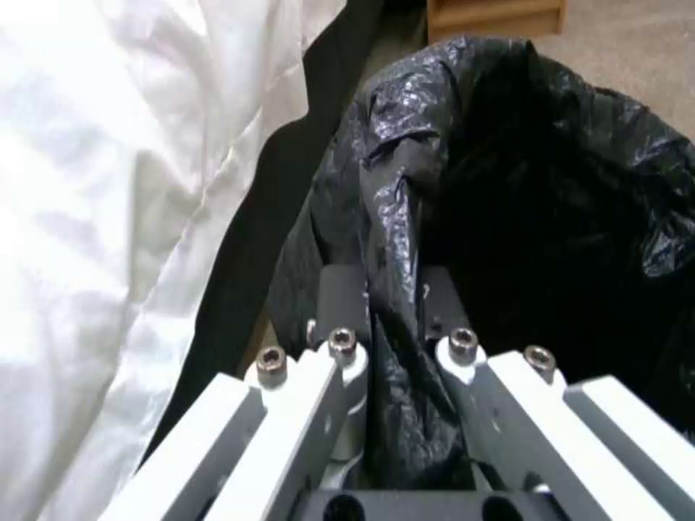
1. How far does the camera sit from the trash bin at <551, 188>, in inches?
6.5 in
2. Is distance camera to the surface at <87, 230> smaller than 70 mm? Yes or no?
No
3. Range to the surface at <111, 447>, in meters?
0.174 m
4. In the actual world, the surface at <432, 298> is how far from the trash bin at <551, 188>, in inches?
3.8 in
